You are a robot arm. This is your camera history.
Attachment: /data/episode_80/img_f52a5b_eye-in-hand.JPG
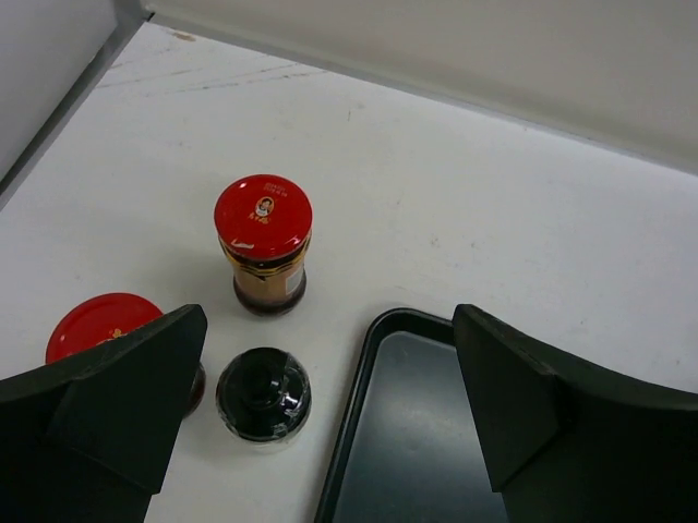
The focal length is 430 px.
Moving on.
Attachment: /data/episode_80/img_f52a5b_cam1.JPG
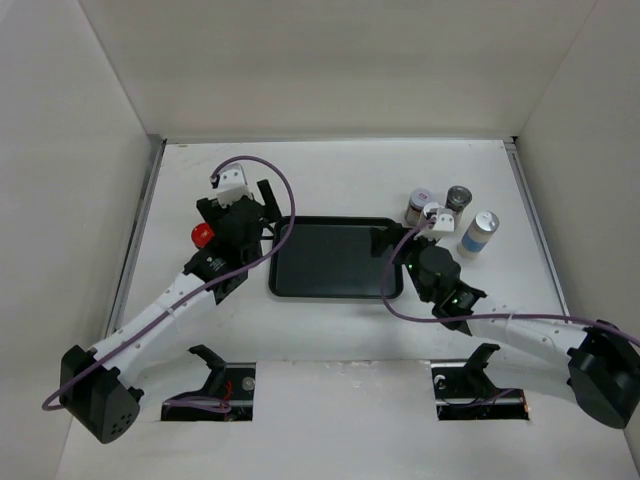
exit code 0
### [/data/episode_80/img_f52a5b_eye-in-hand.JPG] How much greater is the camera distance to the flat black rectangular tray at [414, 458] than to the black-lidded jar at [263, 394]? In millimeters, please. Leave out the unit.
110

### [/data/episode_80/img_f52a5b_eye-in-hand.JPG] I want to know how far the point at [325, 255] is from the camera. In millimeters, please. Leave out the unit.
430

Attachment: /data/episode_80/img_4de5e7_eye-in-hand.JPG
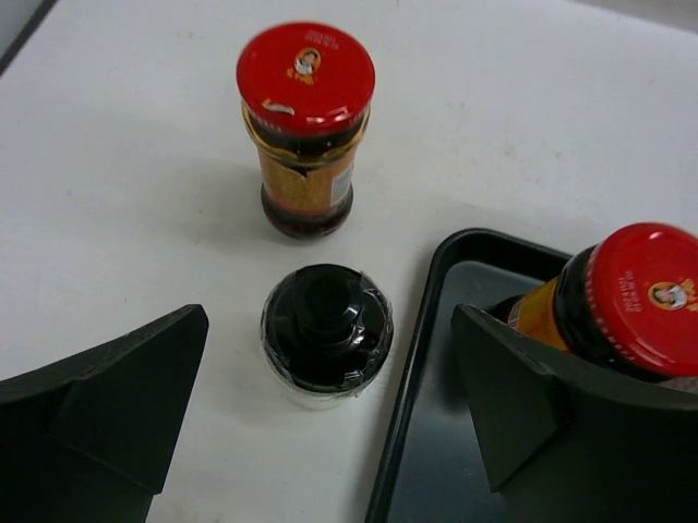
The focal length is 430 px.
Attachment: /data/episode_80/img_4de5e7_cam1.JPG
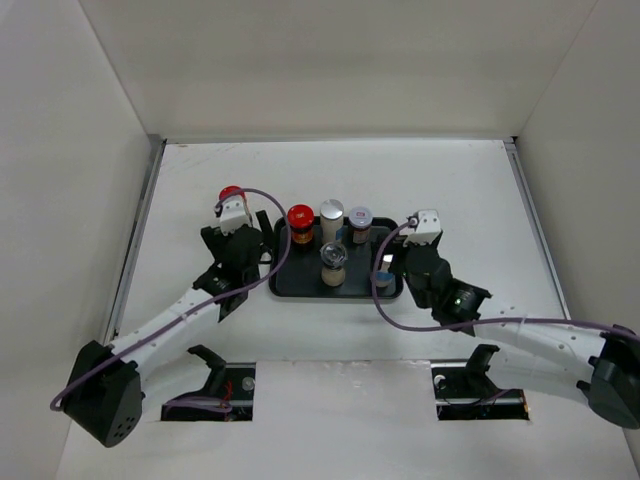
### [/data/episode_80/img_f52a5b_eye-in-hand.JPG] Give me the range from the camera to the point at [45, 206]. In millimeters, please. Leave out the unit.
418

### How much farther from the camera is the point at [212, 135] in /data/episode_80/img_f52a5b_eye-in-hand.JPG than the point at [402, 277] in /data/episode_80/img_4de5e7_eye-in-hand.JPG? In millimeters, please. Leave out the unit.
170

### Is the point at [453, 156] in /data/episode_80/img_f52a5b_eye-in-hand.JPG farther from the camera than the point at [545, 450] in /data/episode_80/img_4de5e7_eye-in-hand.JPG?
Yep

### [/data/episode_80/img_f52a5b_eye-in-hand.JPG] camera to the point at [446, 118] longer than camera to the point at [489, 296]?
Yep

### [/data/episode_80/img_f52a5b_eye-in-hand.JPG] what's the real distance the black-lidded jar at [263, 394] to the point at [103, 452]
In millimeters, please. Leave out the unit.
162

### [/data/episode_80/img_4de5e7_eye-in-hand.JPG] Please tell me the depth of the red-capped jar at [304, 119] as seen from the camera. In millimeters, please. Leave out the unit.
190

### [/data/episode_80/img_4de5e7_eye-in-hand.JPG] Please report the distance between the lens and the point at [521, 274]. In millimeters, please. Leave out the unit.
316

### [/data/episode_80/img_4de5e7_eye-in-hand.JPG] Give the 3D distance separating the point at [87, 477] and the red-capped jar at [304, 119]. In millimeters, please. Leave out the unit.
156

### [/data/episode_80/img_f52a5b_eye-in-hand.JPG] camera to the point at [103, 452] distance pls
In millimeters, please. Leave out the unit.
89

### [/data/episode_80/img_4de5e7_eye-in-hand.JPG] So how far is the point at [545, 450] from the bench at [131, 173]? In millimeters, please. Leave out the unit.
332

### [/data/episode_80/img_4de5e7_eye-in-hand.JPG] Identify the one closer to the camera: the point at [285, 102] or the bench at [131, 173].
point at [285, 102]

